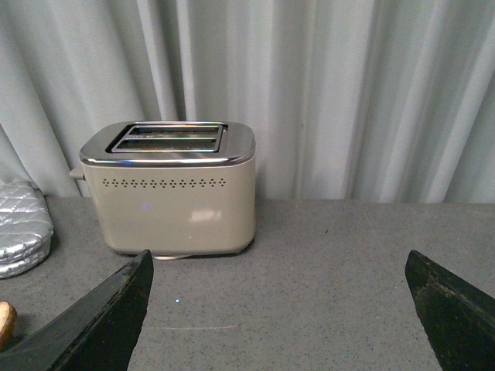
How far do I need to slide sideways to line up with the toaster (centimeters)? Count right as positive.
-11.4
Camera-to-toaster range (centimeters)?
42.2
